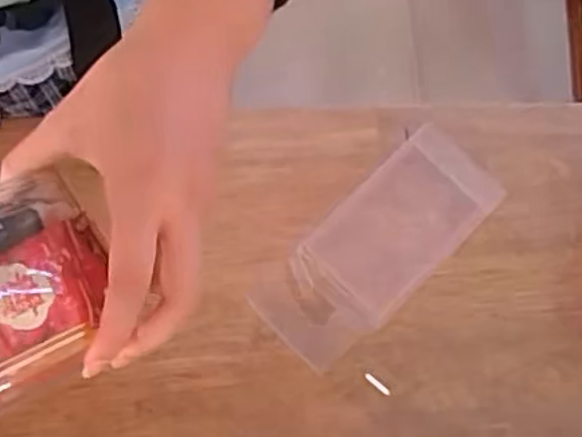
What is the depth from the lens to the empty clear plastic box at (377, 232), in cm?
58.1
